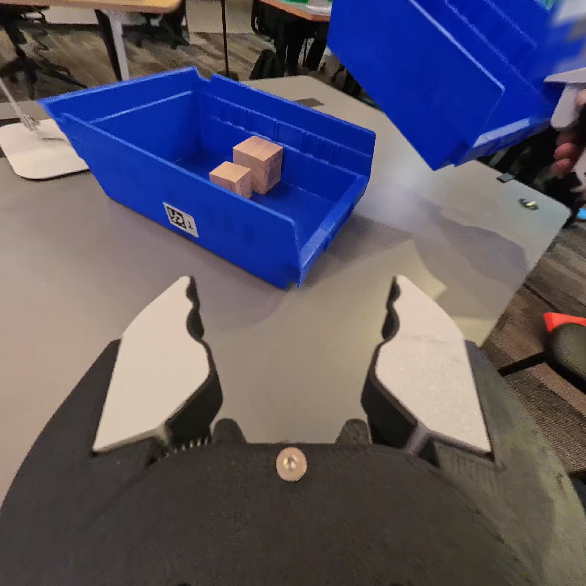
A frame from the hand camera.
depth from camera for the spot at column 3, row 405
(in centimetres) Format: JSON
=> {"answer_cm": 17.8}
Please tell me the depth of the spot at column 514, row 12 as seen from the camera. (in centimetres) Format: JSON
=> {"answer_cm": 32.6}
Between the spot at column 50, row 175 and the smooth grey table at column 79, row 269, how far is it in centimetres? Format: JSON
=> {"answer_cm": 17.5}
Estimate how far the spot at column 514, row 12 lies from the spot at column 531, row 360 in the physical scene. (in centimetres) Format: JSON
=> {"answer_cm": 66.0}
